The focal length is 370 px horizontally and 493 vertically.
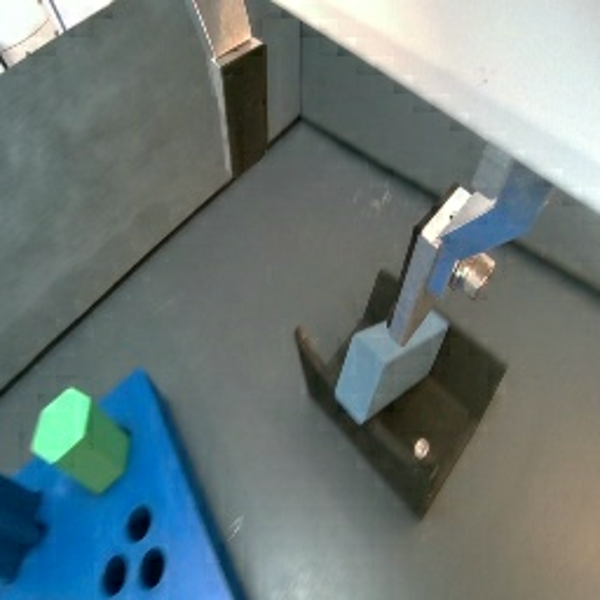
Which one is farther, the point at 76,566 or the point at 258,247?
the point at 258,247

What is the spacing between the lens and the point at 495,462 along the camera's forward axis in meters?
0.277

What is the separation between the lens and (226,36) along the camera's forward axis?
143 millimetres

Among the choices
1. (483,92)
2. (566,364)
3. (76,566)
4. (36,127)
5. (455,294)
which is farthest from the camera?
(36,127)

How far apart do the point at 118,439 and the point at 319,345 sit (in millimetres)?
183

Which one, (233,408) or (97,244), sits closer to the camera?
(233,408)

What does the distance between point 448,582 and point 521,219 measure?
0.230 metres

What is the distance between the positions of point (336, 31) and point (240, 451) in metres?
0.281

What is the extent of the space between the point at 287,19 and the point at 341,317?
35.6 centimetres

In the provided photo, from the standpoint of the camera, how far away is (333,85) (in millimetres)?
495

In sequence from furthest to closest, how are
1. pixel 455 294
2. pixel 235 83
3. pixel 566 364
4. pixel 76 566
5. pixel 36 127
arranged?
pixel 36 127
pixel 455 294
pixel 566 364
pixel 76 566
pixel 235 83

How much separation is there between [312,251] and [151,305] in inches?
7.51

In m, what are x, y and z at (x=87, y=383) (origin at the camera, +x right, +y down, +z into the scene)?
(-0.217, 0.064, 0.385)

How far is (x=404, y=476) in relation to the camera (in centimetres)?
24.5

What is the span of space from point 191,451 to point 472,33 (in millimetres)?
321

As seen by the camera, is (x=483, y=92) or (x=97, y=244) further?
(x=97, y=244)

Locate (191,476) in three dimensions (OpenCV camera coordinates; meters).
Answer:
(-0.080, 0.103, 0.286)

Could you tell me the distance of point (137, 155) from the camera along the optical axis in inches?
17.57

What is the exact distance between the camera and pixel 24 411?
383 millimetres

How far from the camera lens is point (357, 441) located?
288 millimetres

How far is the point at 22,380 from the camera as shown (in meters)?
0.403

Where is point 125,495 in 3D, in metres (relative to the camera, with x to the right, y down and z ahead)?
(-0.122, 0.106, 0.266)

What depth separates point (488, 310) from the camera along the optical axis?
339 mm
